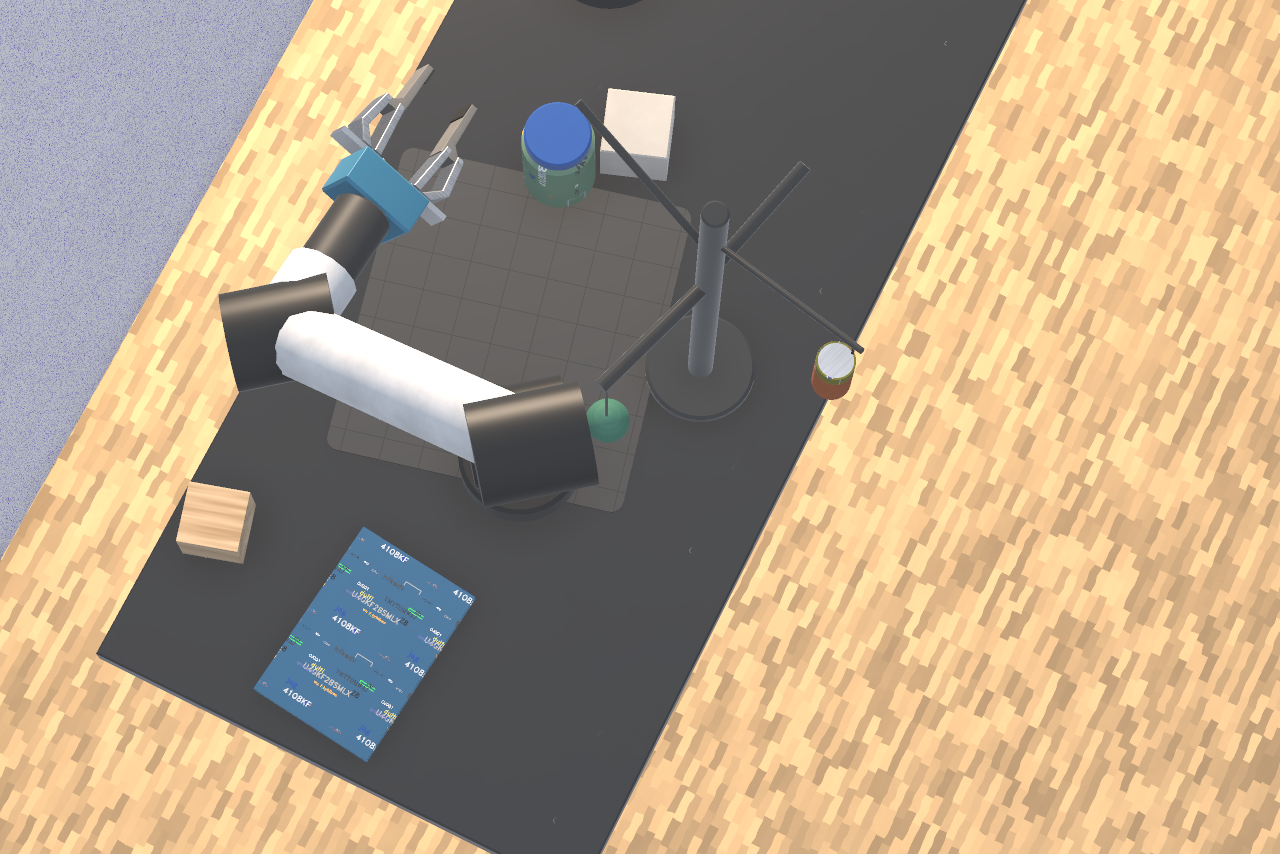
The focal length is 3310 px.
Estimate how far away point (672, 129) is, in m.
3.18
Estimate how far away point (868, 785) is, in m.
3.91
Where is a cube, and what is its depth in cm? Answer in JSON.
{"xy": [638, 132], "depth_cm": 312.8}
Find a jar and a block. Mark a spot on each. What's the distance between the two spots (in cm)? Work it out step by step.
Jar: pixel (558, 155), depth ≈ 306.4 cm
Block: pixel (216, 522), depth ≈ 304.0 cm
Gap across the image ≈ 46.2 cm
Depth gap = 306.4 − 304.0 = 2.4 cm
Total distance = √(gap across the image² + depth gap²) = √(46.2² + 2.4²) = 46.3 cm
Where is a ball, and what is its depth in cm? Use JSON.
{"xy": [608, 423], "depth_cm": 294.3}
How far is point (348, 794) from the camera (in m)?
3.90
